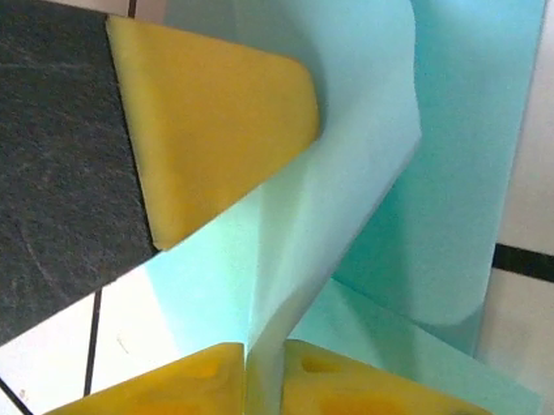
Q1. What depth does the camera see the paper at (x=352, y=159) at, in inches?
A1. The paper at (x=352, y=159) sits about 3.8in away.

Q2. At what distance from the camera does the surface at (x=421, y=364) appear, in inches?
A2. That's 3.6in.

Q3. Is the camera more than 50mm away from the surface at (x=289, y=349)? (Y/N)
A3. Y

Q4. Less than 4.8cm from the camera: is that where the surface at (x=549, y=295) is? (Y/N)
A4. N

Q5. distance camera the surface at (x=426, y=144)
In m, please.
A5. Around 0.090m.

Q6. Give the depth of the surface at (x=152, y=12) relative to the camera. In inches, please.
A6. That's 5.5in.

